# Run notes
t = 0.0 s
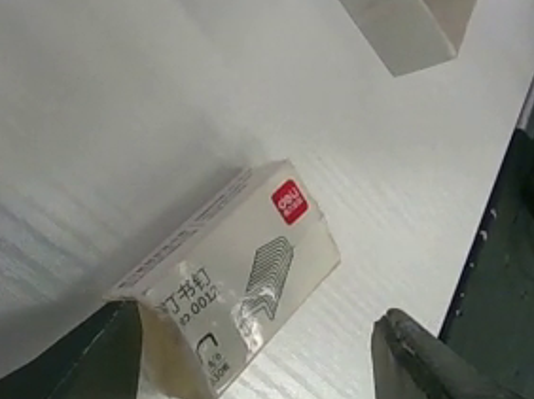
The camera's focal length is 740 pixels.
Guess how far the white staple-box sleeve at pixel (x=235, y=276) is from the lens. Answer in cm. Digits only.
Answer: 15.8
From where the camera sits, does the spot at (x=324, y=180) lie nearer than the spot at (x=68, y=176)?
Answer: No.
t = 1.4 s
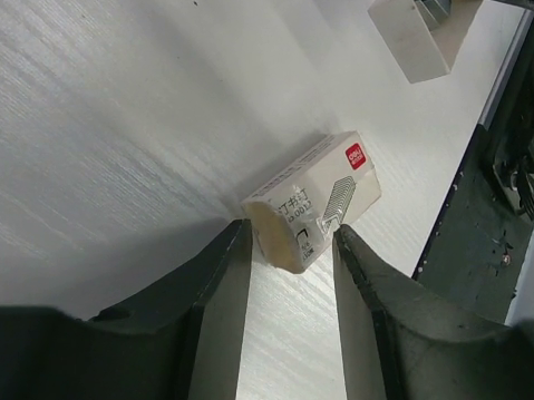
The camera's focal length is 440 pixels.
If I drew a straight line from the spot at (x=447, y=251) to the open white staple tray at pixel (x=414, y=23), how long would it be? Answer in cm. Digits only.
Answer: 16.1
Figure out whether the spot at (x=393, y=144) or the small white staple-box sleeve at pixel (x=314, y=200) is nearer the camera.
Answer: small white staple-box sleeve at pixel (x=314, y=200)
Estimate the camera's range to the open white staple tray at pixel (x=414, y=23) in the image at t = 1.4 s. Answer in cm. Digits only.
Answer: 12.2
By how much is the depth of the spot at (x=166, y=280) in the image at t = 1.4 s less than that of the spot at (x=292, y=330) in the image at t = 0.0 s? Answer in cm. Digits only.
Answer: 9.9
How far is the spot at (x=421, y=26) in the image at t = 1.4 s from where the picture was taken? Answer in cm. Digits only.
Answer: 12.2
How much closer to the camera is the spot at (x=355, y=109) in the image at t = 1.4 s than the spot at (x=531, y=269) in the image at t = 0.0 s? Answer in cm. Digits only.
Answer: 9.8
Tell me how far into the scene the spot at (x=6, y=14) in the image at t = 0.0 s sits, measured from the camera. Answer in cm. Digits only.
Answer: 13.9
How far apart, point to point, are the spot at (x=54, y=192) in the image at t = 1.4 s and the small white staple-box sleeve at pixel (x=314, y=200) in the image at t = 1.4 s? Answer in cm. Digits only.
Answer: 8.0
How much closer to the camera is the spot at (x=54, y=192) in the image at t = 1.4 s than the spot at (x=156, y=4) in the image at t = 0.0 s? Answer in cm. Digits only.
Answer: 5.1
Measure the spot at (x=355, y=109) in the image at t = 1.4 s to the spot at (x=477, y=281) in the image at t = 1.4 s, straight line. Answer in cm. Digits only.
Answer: 15.4
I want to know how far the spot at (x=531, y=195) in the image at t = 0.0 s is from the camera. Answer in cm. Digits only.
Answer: 28.4
